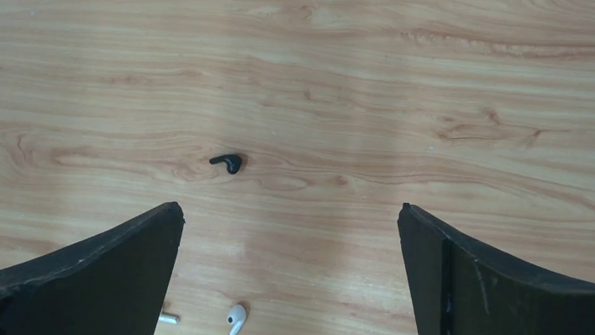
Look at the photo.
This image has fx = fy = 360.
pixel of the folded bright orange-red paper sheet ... not found
the black earbud near (x=229, y=163) side relative to gripper (left/right) ... left
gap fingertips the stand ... not in view
the white earbud near (x=235, y=318) left-right relation to gripper ... left
